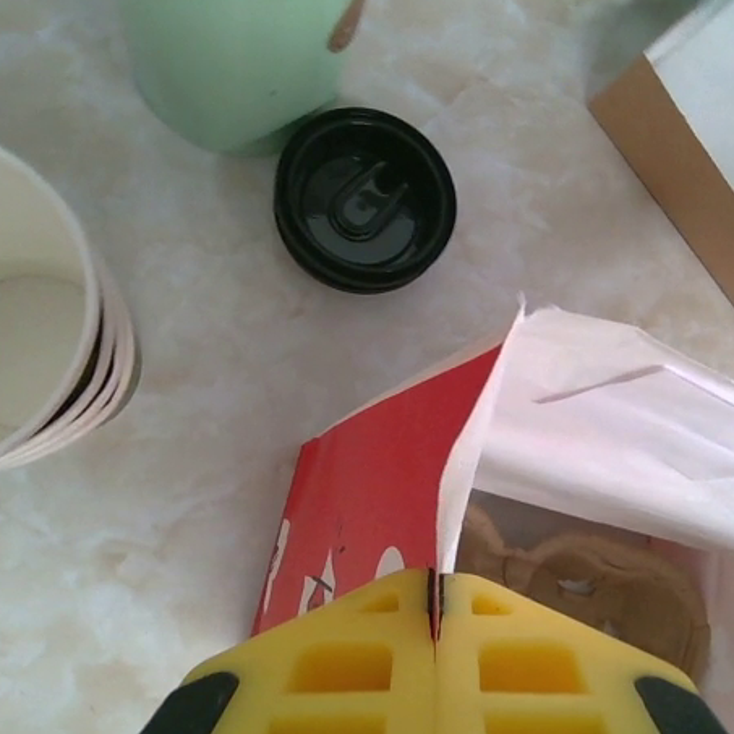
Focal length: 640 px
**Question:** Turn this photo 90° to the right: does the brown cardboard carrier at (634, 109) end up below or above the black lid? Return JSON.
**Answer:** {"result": "below"}

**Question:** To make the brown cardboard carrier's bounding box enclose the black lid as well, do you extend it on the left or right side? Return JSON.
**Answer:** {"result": "left"}

